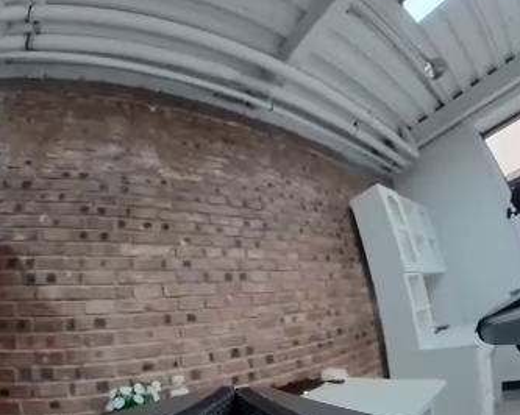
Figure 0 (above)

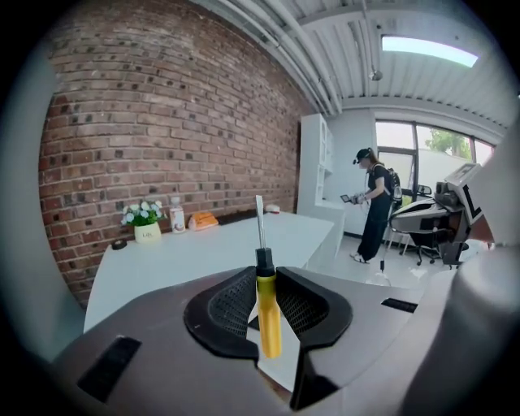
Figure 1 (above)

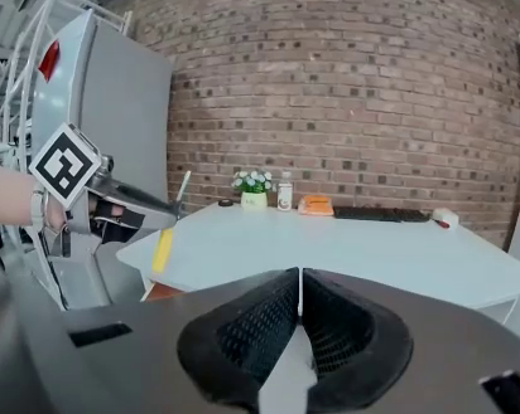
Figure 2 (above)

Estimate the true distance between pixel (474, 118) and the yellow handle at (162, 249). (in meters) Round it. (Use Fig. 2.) 1.33
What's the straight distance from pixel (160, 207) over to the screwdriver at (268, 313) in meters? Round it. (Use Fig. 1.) 0.62
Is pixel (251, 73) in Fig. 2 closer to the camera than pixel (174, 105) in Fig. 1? No.
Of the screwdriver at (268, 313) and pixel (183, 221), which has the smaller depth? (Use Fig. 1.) screwdriver at (268, 313)
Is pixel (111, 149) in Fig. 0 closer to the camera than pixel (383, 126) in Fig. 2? No.
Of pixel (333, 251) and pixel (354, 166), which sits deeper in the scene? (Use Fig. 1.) pixel (354, 166)
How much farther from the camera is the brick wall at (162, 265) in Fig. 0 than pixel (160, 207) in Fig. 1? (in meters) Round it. 0.45
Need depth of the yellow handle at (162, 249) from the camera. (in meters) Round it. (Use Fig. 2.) 0.28
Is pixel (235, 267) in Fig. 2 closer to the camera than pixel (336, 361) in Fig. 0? Yes.
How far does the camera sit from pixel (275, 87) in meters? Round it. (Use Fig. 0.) 1.62
